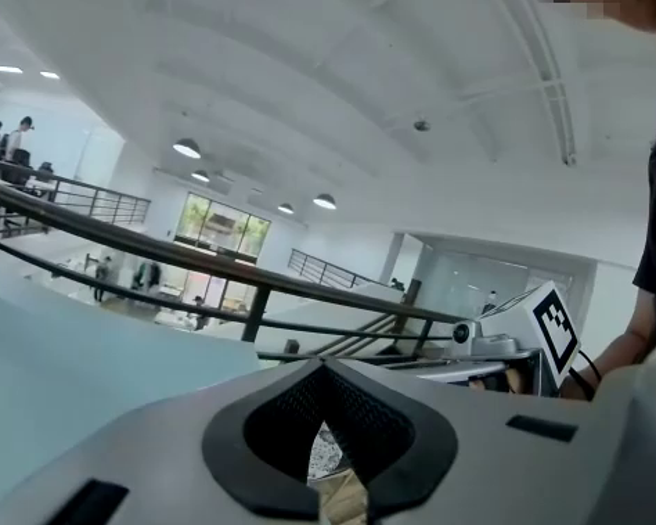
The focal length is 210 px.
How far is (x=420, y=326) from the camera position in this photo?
411.1 cm

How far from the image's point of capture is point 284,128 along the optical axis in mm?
3922

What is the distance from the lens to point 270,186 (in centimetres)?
636.5

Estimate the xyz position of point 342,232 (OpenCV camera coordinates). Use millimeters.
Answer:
(426, -890, 6060)

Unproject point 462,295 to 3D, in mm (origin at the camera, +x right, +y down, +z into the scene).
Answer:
(3272, 825, 4597)

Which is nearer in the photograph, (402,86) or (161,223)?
(402,86)

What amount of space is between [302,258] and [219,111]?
466.9 cm

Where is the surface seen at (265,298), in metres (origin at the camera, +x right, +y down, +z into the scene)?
(-0.284, 0.164, 0.917)

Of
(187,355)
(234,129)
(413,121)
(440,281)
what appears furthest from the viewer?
(440,281)

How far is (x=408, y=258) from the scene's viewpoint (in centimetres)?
561.0

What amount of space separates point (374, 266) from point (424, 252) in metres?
1.606

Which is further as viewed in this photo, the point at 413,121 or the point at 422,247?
the point at 422,247

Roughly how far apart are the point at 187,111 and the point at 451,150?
5.631 meters

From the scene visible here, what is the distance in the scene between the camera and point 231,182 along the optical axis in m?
5.980

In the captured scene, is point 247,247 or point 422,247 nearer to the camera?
point 422,247

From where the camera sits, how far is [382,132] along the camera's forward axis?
3446mm

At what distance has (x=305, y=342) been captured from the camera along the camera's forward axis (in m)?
2.814

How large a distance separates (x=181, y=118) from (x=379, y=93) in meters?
4.476

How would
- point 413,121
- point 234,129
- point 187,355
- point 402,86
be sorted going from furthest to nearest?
point 234,129 → point 413,121 → point 402,86 → point 187,355

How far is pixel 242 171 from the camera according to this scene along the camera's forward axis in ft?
19.822

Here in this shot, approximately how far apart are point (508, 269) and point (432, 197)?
2.402 metres

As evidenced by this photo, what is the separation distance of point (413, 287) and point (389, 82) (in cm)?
335.5

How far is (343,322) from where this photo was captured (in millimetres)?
3139
